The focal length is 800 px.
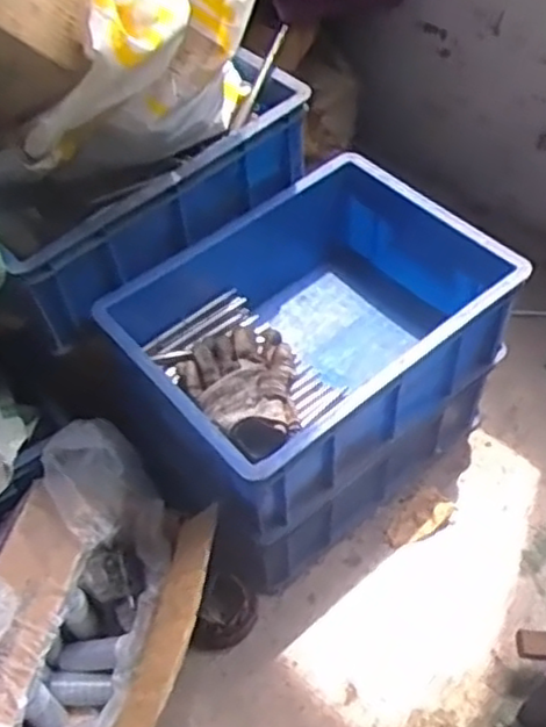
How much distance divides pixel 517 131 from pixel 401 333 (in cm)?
41.4

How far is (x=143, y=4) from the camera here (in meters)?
0.708

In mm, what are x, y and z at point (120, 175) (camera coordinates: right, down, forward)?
(-175, -214, 915)

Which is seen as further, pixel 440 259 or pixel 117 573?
pixel 440 259

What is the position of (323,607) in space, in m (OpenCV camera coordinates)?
(0.060, 0.289, 0.937)

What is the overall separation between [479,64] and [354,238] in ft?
1.209

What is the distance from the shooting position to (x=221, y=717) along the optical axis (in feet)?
2.849

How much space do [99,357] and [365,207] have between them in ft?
1.271

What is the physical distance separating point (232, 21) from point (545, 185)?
25.35 inches

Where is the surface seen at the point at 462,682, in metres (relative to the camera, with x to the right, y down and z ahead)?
(0.212, 0.356, 0.888)

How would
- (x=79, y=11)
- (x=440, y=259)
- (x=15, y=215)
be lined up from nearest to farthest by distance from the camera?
(x=79, y=11)
(x=15, y=215)
(x=440, y=259)

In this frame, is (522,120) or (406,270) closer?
(406,270)

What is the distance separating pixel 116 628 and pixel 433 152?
0.890 metres

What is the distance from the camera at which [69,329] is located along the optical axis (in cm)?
89.2

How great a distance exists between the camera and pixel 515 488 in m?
1.020

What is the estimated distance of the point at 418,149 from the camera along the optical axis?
1332mm

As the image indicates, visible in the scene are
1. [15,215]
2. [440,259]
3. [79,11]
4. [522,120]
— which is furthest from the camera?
[522,120]

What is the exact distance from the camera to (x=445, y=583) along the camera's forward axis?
951 millimetres

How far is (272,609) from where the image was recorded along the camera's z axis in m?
0.937

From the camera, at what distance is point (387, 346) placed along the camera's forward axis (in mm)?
1009

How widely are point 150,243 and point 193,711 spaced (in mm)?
518

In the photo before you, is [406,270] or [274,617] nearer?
[274,617]

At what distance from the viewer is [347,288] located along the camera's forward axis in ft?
3.472
